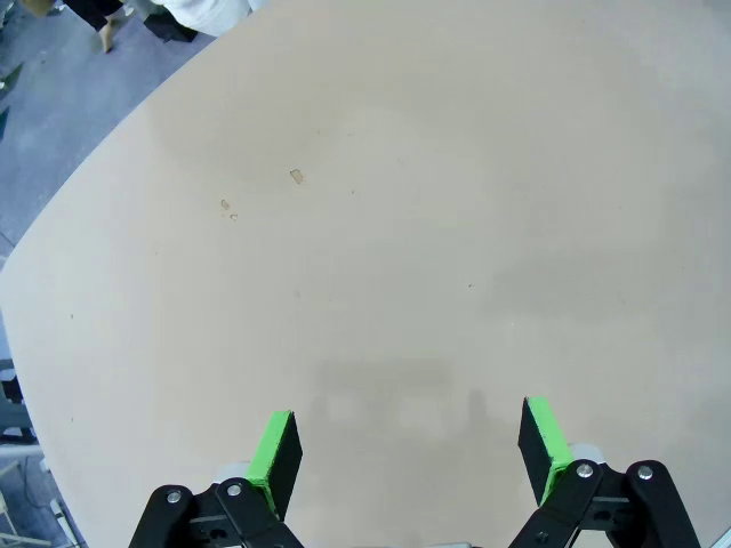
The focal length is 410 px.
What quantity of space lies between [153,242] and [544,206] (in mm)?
284

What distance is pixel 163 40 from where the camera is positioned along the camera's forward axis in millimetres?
1512

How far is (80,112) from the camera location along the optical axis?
1574 mm

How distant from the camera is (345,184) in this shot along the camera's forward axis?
267mm

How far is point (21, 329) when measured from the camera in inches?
12.88

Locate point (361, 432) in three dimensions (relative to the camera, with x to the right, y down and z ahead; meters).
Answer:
(-0.002, 0.093, 0.239)

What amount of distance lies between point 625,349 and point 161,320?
0.317 meters

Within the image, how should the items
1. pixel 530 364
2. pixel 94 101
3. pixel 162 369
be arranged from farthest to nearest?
pixel 94 101 → pixel 162 369 → pixel 530 364

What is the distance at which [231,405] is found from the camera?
0.260m

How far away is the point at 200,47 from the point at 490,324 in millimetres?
1738

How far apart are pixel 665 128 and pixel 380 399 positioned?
0.889ft

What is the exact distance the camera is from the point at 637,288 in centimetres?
21.4

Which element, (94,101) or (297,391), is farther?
(94,101)

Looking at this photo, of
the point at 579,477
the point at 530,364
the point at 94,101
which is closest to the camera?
the point at 579,477

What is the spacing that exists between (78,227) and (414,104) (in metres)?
0.318

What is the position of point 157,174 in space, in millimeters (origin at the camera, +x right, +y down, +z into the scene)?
(-172, -87, 307)

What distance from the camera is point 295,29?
0.302m

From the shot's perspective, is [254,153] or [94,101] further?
[94,101]

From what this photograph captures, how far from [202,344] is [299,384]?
0.078 metres

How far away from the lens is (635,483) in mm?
80

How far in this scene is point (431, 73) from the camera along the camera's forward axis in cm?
26.7

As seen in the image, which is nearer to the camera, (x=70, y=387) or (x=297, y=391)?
(x=297, y=391)

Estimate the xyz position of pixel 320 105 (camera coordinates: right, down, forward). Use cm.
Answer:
(-3.2, -12.6, 28.2)
